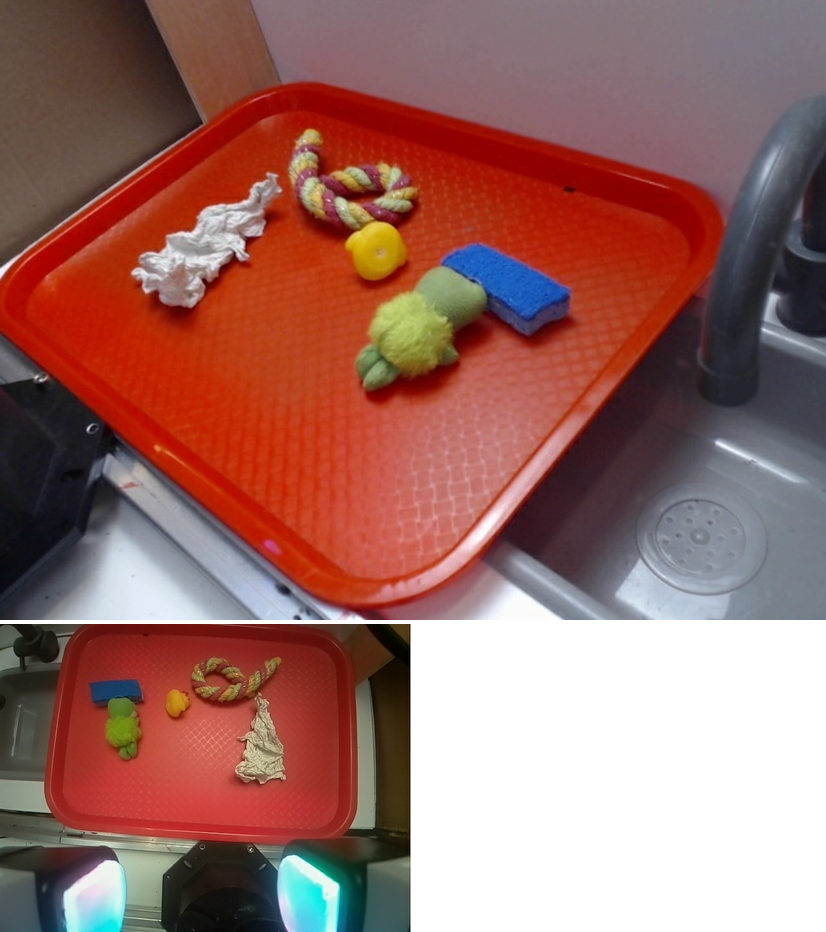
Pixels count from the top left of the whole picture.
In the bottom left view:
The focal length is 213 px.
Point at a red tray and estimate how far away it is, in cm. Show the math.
Pixel: (200, 810)
Edges: (50, 733), (355, 733)
Size in the image = 355 - 50 = 305 px
Actual size ≈ 42.0 cm
Depth = focal length · actual size / size in the image = 213 · 42.0 / 305 = 29.3 cm
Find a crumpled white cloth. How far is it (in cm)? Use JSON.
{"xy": [261, 746], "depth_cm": 27.3}
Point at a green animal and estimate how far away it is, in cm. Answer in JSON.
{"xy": [122, 728], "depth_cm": 26.4}
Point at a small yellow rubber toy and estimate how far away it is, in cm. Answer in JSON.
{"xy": [177, 702], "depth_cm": 26.8}
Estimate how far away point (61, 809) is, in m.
0.279
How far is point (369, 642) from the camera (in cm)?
25.1
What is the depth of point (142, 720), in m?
0.294
